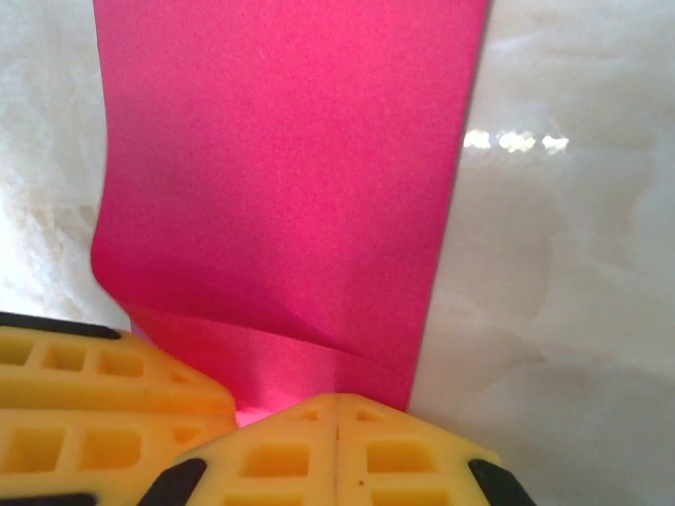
measured depth of the spot at pixel (x=478, y=392)	7.2 centimetres
the spot at pixel (x=351, y=166) to the spot at pixel (x=478, y=392) straight line	4.5 centimetres
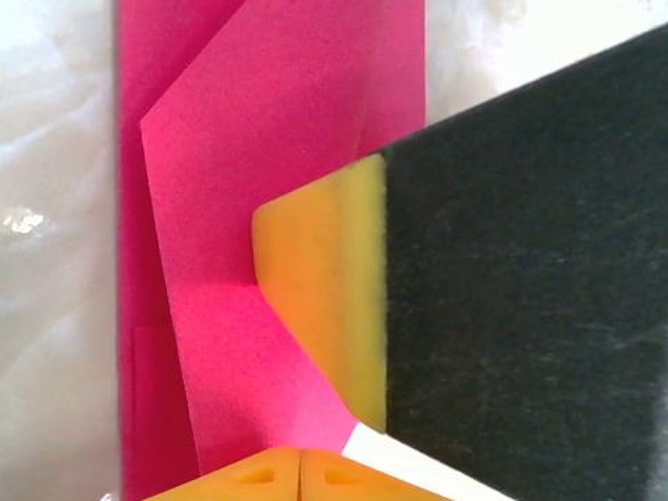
measured depth of the spot at pixel (x=28, y=343)	8.3 centimetres
the spot at pixel (x=586, y=99) to the spot at pixel (x=199, y=291) straight line	7.4 centimetres
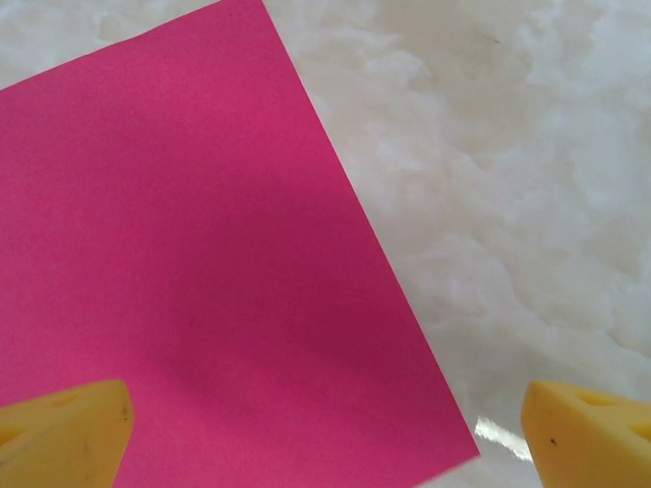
measured depth of the spot at pixel (x=160, y=198)	13.8 centimetres
the spot at pixel (x=179, y=408) to the spot at pixel (x=576, y=136) straight line	16.8 centimetres
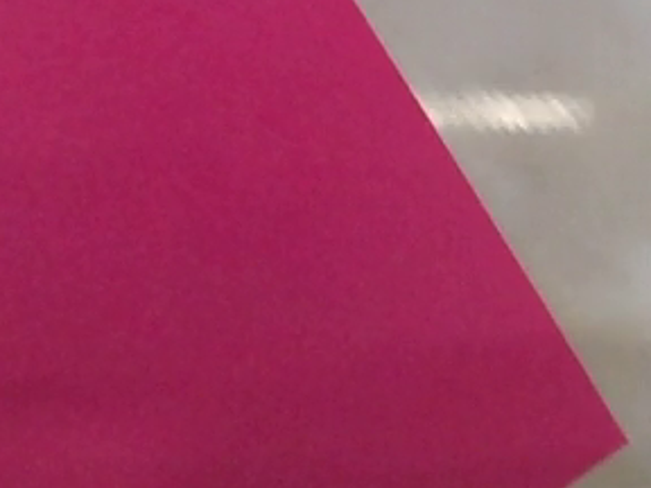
measured depth of the spot at pixel (x=570, y=421)	11.2 centimetres
the spot at pixel (x=270, y=414) to the spot at pixel (x=541, y=181) straight line	4.1 centimetres
